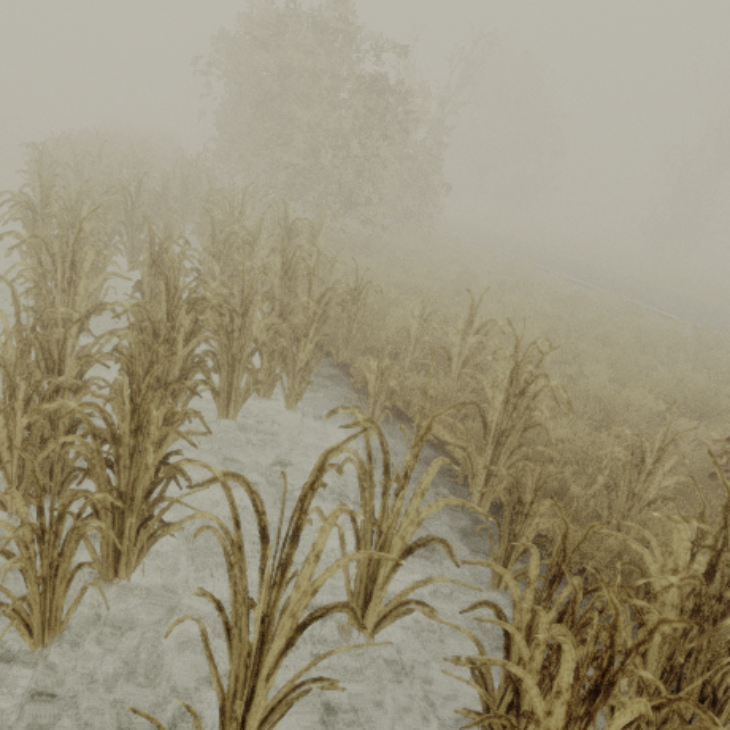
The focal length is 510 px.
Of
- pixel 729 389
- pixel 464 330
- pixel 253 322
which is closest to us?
pixel 253 322

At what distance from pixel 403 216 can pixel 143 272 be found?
15709 mm

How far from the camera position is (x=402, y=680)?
3495 millimetres

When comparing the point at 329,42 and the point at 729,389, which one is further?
the point at 329,42

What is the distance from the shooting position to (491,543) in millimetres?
4183

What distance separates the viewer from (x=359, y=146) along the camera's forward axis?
542 inches

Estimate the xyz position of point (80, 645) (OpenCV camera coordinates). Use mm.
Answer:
(-1747, 1694, 3163)

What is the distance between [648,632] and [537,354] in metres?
7.58

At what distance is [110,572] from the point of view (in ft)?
11.0

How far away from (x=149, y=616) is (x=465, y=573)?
247cm

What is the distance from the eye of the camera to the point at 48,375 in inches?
134

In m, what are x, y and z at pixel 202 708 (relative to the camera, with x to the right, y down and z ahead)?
(-0.94, 1.94, 3.04)

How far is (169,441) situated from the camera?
3.16m

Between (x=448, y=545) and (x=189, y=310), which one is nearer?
(x=448, y=545)

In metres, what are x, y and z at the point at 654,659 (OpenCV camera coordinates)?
(1.54, 1.55, 2.99)

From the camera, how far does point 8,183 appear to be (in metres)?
15.4

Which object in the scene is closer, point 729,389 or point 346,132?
point 729,389

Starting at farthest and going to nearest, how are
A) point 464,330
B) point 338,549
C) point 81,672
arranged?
point 464,330, point 338,549, point 81,672

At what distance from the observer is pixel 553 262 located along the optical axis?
74.8 feet

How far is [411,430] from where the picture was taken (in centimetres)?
632

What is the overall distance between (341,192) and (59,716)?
14.1 meters

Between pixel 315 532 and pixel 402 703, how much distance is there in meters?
1.47

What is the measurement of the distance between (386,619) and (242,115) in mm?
19257
